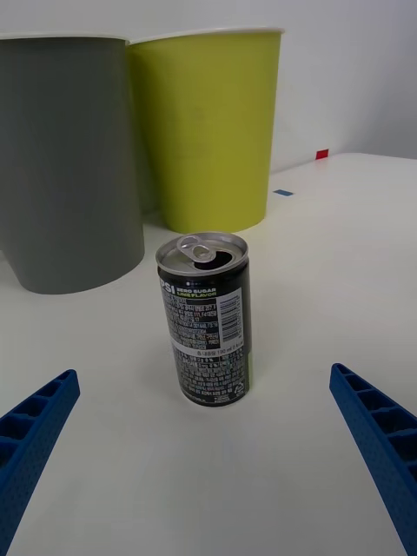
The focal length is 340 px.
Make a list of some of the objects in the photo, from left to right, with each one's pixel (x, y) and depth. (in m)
- gray bucket: [70, 212]; 0.332 m
- yellow-green bucket: [204, 102]; 0.376 m
- black soda can: [204, 276]; 0.172 m
- blue tape piece: [284, 193]; 0.600 m
- red tape piece: [320, 154]; 0.789 m

